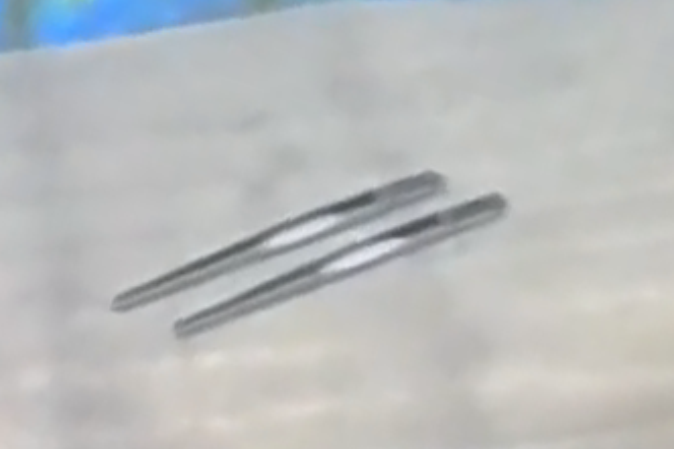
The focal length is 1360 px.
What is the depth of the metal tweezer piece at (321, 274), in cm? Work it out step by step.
Endpoints: (174, 329), (505, 196)
Physical size ≈ 10.5 cm
Size in pixels = √((505 − 174)² + (329 − 196)²) = 357 px
Depth = focal length × physical size / size in pixels = 1360 × 10.5 / 357 = 40.0 cm
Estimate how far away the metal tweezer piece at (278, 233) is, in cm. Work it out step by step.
Endpoints: (110, 304), (443, 176)
Physical size ≈ 10.6 cm
Size in pixels = √((443 − 110)² + (304 − 176)²) = 357 px
Depth = focal length × physical size / size in pixels = 1360 × 10.6 / 357 = 40.4 cm
